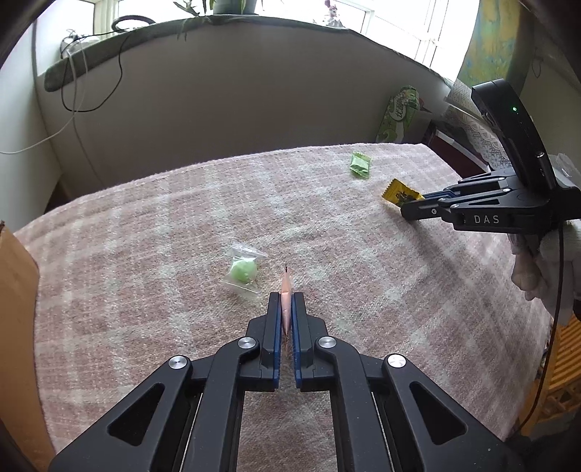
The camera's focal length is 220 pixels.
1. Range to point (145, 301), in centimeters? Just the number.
12.3
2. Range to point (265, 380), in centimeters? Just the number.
6.2
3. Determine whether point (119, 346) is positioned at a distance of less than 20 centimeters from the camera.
Yes
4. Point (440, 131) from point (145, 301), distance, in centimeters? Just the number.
105.0
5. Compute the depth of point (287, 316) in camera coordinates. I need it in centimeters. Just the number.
10.9
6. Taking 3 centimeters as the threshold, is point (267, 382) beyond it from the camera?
Yes
